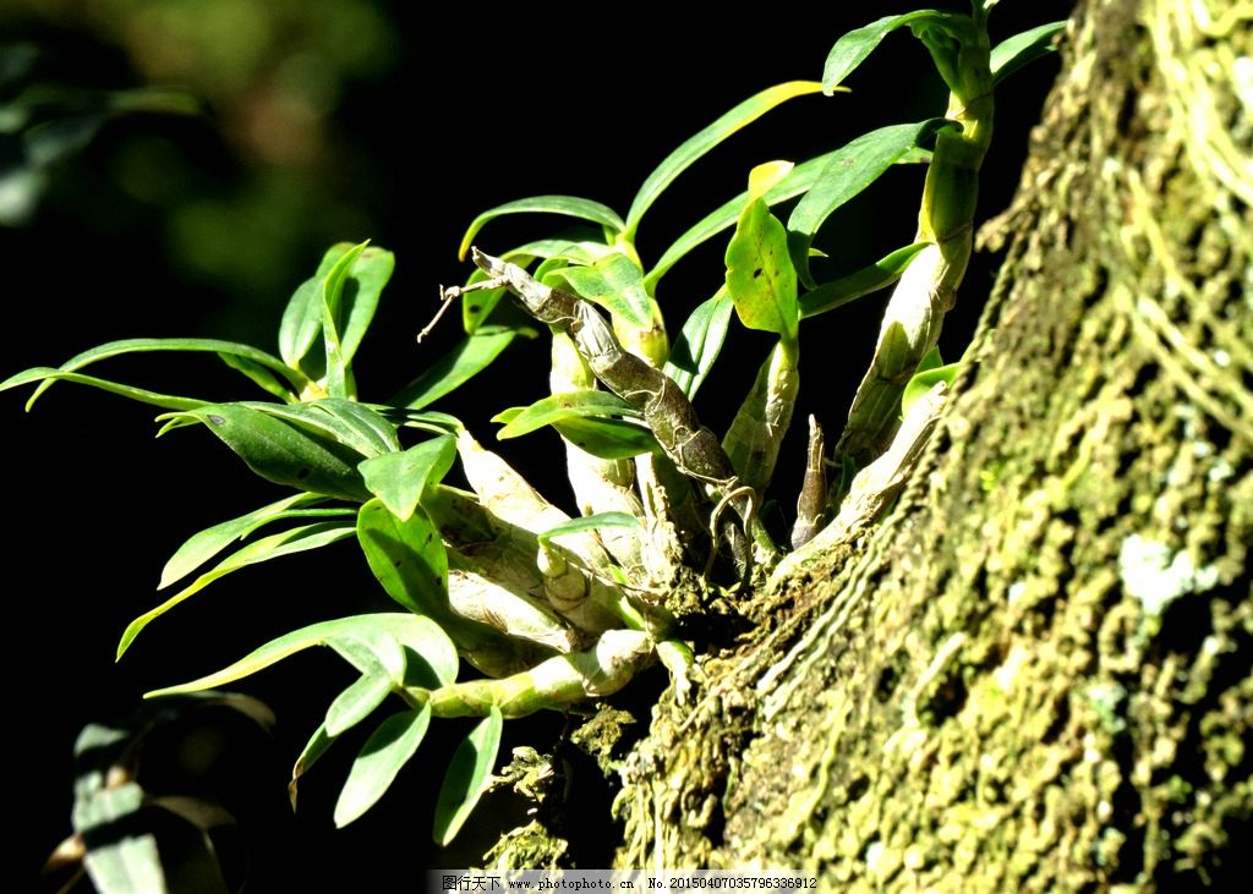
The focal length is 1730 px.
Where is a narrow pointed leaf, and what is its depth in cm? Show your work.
Position in the image: (343, 642)
Endpoints: (145, 695), (442, 630)
Size in the image = sqrt((442 - 145)^2 + (695 - 630)^2) = 304 px
True size ≈ 5.6 cm
Distance from the camera = focal length * true size / size in the image = 1730 * 5.6 / 304 = 31.9 cm
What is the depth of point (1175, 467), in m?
0.247
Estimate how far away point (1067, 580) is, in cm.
25.6
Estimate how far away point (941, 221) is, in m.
0.335
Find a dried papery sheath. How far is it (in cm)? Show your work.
Position in the image: (629, 382)
Endpoints: (474, 250), (754, 503)
Size in the image = sqrt((754 - 474)^2 + (503 - 250)^2) = 377 px
True size ≈ 7.2 cm
Distance from the camera = focal length * true size / size in the image = 1730 * 7.2 / 377 = 33.0 cm
